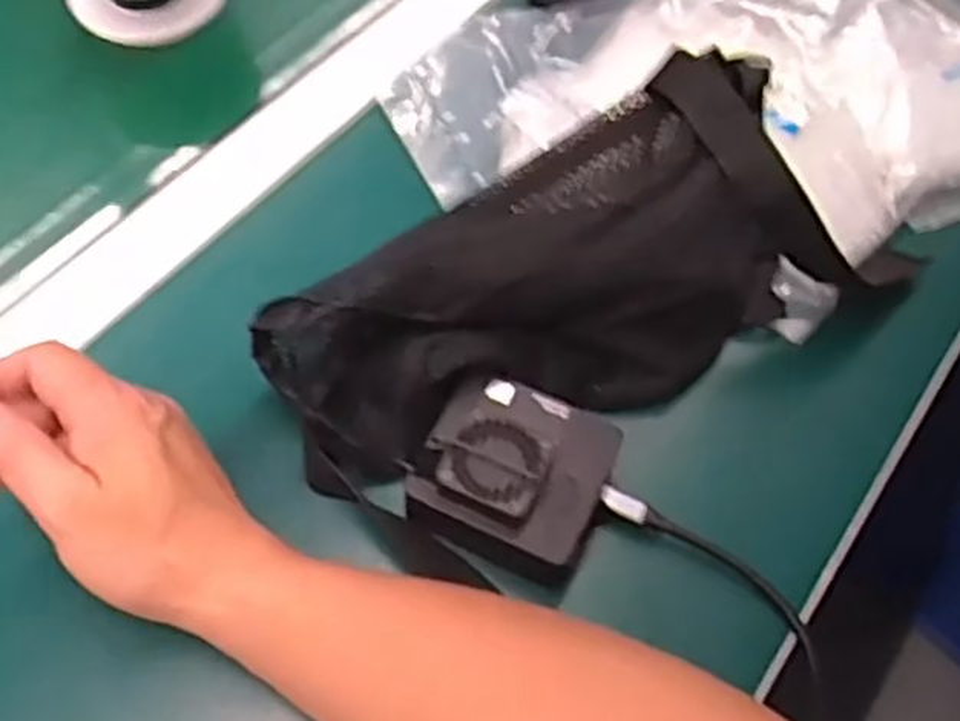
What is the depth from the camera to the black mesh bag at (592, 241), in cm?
44.2
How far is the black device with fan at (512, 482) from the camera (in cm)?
41.6
